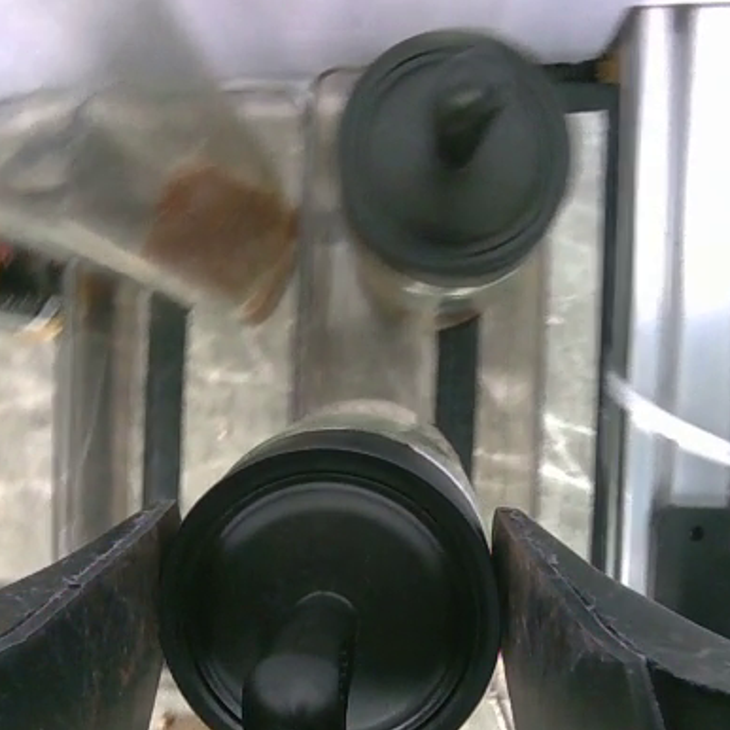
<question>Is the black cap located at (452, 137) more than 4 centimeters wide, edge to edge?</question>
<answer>yep</answer>
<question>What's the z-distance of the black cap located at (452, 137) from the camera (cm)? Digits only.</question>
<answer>16.4</answer>
